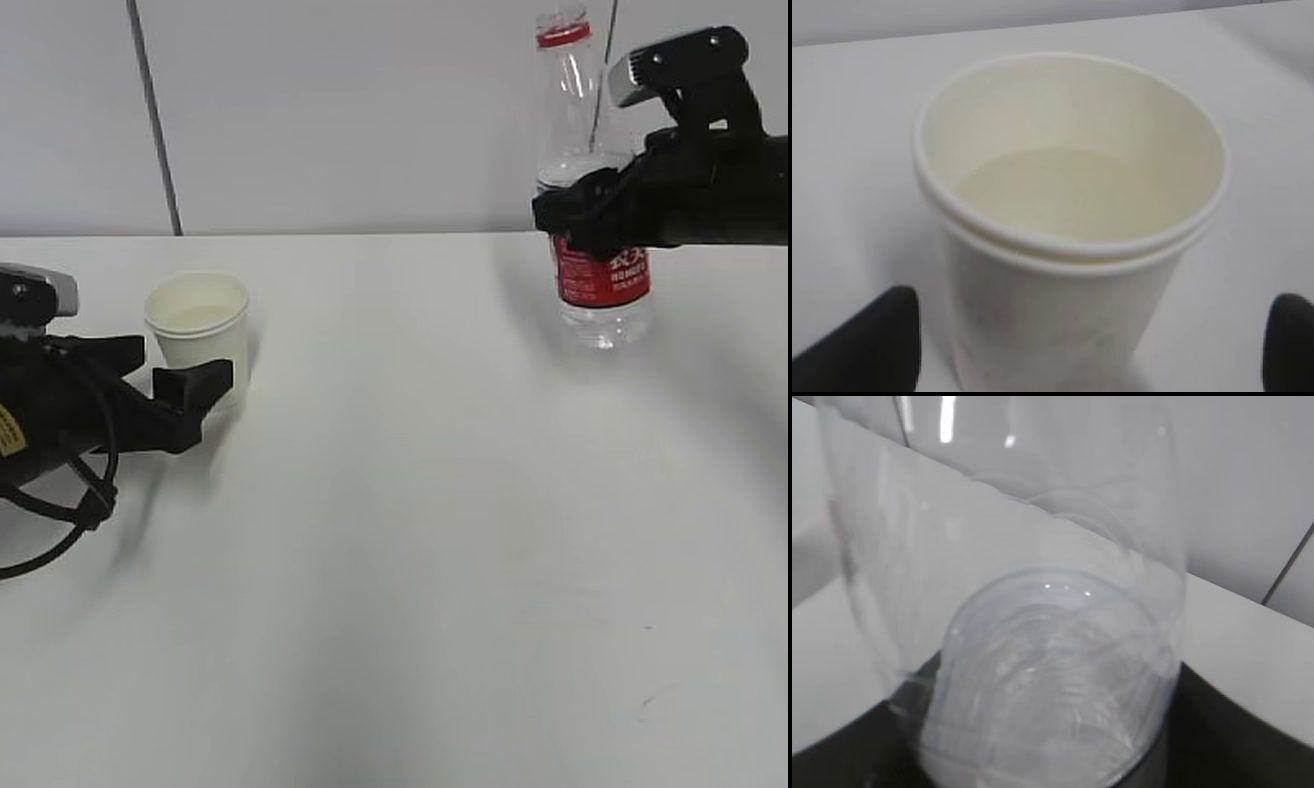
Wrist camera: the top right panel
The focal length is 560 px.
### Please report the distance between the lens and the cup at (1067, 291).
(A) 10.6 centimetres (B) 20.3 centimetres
(A)

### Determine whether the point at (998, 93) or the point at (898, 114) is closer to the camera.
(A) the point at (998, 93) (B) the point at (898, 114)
(A)

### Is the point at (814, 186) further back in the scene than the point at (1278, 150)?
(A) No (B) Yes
(A)

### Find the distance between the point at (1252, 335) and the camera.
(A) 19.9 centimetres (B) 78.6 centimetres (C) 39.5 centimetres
(A)

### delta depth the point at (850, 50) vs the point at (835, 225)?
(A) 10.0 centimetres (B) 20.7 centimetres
(A)

